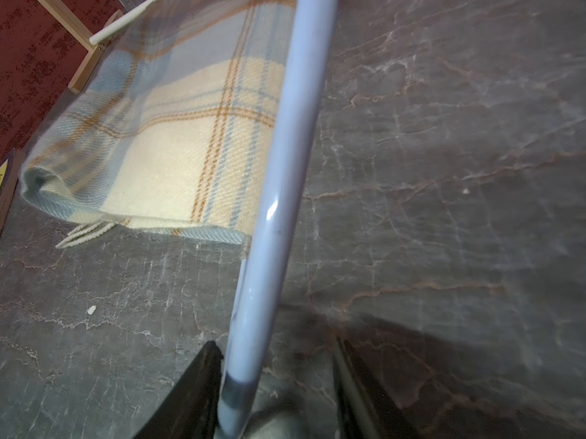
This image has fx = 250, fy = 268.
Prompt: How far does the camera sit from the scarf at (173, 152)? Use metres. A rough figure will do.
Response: About 0.17 metres

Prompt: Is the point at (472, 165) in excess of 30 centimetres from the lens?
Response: No

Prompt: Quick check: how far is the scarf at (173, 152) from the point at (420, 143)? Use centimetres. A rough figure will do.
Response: About 15 centimetres

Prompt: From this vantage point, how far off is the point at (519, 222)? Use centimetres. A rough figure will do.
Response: About 11 centimetres

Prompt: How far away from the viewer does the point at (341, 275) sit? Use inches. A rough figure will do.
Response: About 5 inches

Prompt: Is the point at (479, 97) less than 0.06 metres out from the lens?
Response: No

